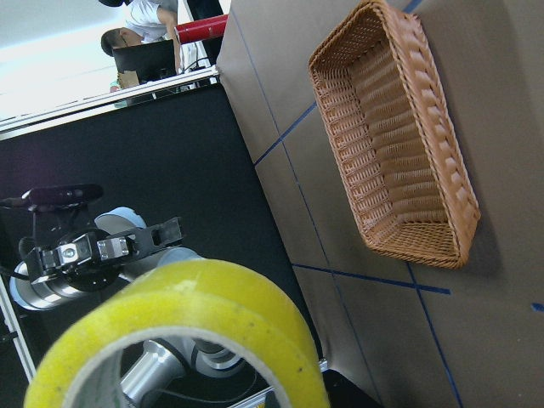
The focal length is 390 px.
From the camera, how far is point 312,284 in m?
1.31

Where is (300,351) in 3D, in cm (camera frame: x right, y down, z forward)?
(0.8, 4.3, 11.3)

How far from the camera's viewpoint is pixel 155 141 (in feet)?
4.70

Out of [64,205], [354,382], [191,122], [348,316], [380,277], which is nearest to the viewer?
[64,205]

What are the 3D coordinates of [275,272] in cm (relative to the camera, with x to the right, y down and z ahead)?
(1.0, 26.4, 148.6)

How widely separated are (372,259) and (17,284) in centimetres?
63.6

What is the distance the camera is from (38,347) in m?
1.25

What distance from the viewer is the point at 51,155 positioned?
134.9 centimetres

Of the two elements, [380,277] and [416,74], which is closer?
[416,74]

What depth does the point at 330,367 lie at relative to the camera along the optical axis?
146.7 cm

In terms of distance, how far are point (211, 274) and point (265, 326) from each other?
2.3 cm

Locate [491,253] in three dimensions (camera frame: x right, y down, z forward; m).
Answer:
(0.282, 0.066, 0.507)

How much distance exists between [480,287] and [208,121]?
1.16 meters

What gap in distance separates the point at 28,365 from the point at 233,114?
3.525 ft

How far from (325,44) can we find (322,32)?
148 millimetres

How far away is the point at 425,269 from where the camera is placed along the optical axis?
0.66 metres

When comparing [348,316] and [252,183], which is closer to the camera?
[348,316]

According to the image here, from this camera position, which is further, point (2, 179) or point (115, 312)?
point (2, 179)

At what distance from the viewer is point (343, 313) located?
1122 mm

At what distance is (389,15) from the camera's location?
0.44 meters

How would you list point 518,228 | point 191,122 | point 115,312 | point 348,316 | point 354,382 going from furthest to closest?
point 191,122
point 354,382
point 348,316
point 518,228
point 115,312

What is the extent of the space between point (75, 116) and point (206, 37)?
53.5 centimetres

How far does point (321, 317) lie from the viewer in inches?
53.23
